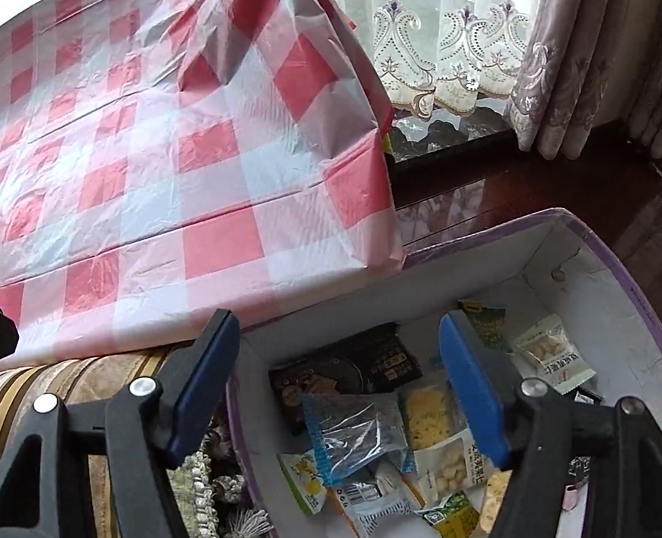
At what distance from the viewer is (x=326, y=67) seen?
0.25 metres

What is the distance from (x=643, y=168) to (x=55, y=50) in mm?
1931

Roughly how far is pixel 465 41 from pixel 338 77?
813 millimetres

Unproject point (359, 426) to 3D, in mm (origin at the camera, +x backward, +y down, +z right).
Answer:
(-271, 126, 22)

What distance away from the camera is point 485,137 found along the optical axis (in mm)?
1026

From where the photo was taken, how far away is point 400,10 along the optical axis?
0.74m

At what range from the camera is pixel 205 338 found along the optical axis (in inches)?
3.91

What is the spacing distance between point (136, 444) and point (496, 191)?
1.18 m

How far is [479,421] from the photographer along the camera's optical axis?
7.9 centimetres

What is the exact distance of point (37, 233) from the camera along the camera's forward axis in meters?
0.27

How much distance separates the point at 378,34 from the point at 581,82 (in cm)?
58.0

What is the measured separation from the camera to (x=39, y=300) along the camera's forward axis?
0.754 feet

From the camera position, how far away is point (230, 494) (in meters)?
0.17

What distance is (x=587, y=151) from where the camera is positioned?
1.12 meters

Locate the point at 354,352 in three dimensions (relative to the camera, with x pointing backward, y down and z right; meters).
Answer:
(-0.328, 0.076, 0.021)

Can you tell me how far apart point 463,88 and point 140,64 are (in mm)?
898

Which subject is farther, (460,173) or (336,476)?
(460,173)

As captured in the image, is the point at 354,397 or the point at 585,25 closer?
the point at 354,397

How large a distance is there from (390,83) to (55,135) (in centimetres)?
86.5

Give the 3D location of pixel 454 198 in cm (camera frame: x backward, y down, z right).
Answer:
(-106.0, -21.2, 37.9)

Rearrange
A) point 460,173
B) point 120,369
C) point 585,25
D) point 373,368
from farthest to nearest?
1. point 460,173
2. point 585,25
3. point 373,368
4. point 120,369

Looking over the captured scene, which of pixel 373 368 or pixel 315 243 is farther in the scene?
pixel 373 368

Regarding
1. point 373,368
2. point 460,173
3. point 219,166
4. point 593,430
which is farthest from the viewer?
point 460,173
